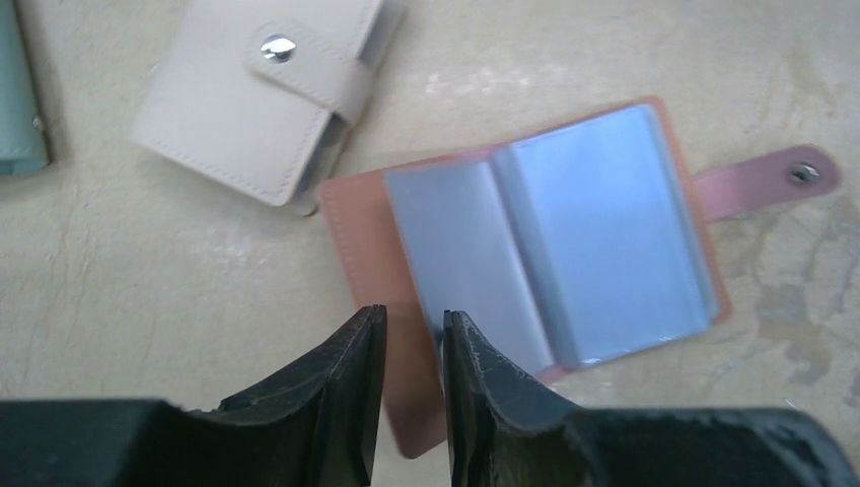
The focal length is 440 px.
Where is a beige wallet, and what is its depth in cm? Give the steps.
Position in the image: (261, 90)
Edges: (178, 34), (360, 116)
Size in pixels = √((360 - 178)² + (116 - 34)²) = 200 px
Real size ≈ 7.3 cm
Depth = focal length × real size / size in pixels = 440 × 7.3 / 200 = 16.1 cm
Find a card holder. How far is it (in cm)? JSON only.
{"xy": [22, 137], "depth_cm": 17.0}
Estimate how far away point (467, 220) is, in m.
0.17
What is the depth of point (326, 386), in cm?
8.1
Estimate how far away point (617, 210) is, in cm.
17.6
